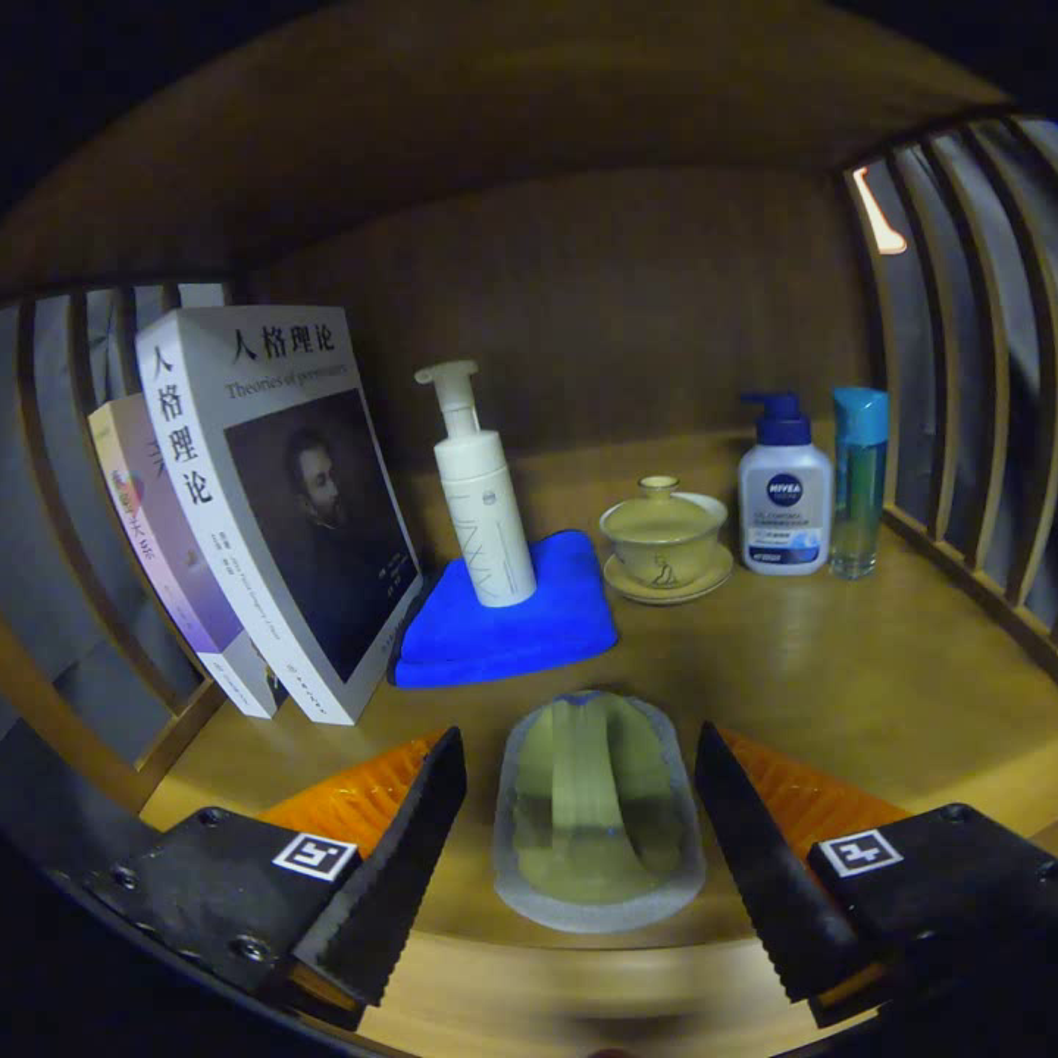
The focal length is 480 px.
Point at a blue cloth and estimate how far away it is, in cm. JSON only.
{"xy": [468, 644], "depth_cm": 27.1}
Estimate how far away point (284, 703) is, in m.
0.259
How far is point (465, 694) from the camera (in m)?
0.259
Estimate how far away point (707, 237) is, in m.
0.286
